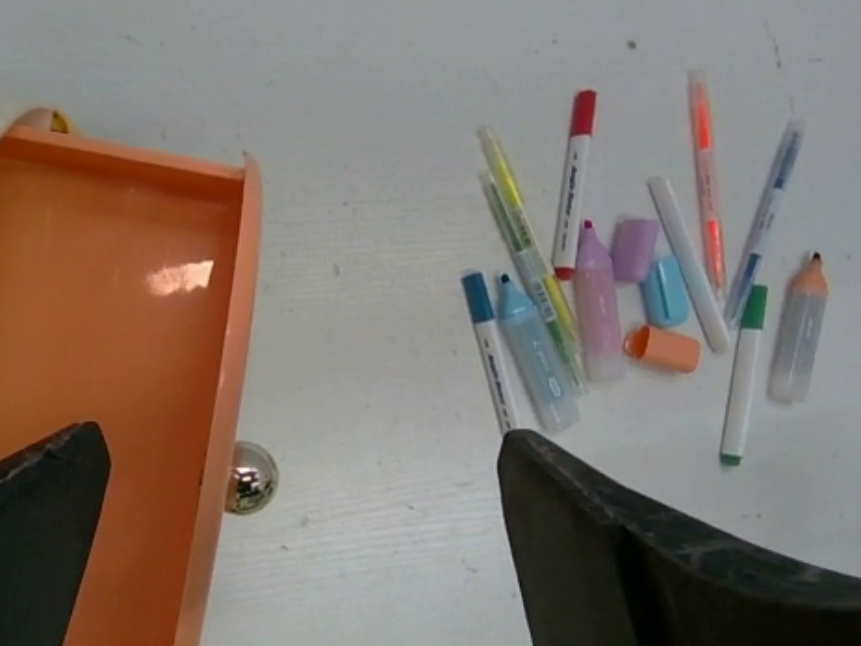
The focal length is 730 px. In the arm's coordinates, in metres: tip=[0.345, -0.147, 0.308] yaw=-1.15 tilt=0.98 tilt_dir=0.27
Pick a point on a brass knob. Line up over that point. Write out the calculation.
Brass knob: pixel (255, 470)
Going straight down, the gripper lands at: (214, 425)
Error right in the picture ≈ 0.000 m
Error up in the picture ≈ -0.011 m
Picture right, in the arm's axes = (cos(yaw), sin(yaw)) = (cos(-1.15), sin(-1.15)) = (0.408, -0.913)
Picture up, in the arm's axes = (-sin(yaw), cos(yaw)) = (0.913, 0.408)
Move = error right × picture right + error up × picture up = 0.000 × (0.408, -0.913) + (-0.011) × (0.913, 0.408) = (-0.010, -0.004) m
Target = tip + move = (0.345, -0.147) + (-0.010, -0.004) = (0.335, -0.151) m
Length of the move = √((-0.010)² + (-0.004)²) = 0.011 m
Lined up before moving (within 0.02 m)? 0.011 < 0.02, so yes
